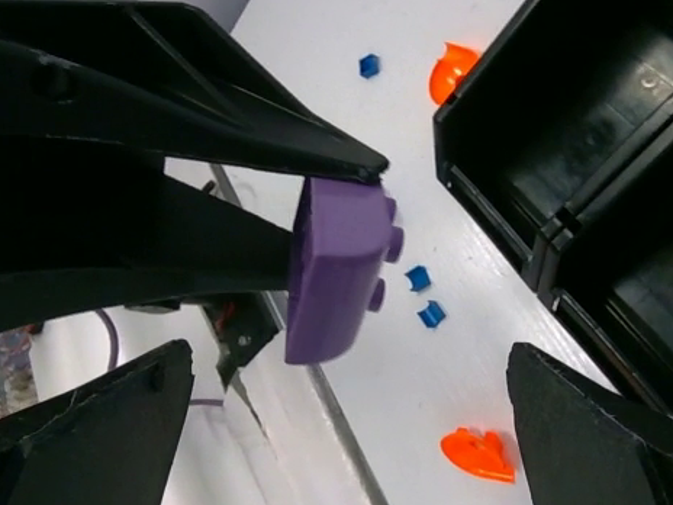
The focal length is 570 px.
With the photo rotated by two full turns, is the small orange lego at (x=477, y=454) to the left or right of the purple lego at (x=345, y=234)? Right
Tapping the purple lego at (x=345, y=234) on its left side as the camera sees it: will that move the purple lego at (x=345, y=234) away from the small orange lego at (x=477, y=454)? No
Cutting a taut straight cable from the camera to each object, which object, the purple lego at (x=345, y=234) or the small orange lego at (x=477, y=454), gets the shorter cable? The purple lego
